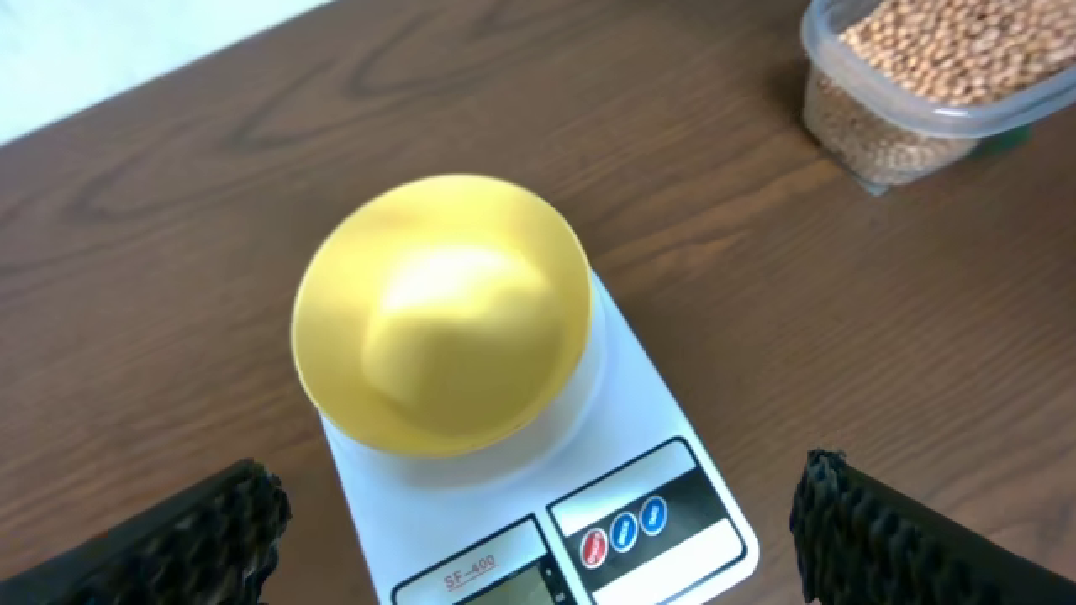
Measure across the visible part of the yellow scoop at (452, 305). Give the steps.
Real size ≈ 11.7 cm
Edges: (335, 423), (550, 208)
Size in pixels = √((550 - 335)² + (423 - 208)²) = 304 px
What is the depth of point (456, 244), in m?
0.251
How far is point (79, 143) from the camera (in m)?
0.394
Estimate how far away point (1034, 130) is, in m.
0.315
